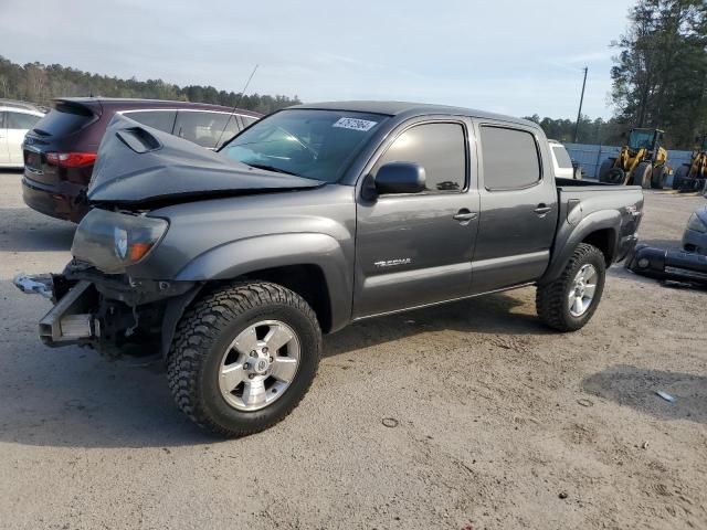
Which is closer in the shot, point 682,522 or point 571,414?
point 682,522

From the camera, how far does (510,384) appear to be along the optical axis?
4.03 metres

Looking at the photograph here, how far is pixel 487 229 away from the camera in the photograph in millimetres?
4215

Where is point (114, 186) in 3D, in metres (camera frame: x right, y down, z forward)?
(-1.29, -0.42, 3.04)

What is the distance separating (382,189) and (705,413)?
2665 mm

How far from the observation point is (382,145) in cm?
360

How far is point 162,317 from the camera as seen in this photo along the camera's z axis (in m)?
3.08

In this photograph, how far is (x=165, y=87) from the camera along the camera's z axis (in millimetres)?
13641

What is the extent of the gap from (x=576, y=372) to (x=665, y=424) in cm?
80

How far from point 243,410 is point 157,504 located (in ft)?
2.16

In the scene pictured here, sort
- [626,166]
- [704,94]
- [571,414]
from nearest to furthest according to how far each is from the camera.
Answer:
[571,414] < [626,166] < [704,94]

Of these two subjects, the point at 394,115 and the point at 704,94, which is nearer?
the point at 394,115

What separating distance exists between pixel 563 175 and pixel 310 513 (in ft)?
41.1

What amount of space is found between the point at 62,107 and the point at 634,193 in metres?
6.59

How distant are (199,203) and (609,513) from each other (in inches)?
99.2

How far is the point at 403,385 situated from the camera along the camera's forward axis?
3865 millimetres

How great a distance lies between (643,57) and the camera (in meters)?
49.8

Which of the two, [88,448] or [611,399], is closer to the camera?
[88,448]

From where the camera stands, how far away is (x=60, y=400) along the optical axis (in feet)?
11.0

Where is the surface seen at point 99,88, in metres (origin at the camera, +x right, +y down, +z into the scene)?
(-17.70, -12.30, 39.50)

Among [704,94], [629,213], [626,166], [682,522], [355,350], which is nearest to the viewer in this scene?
[682,522]

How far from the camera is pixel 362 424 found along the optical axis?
11.0 feet

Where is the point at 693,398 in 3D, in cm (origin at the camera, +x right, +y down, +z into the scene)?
(242, 95, 403)
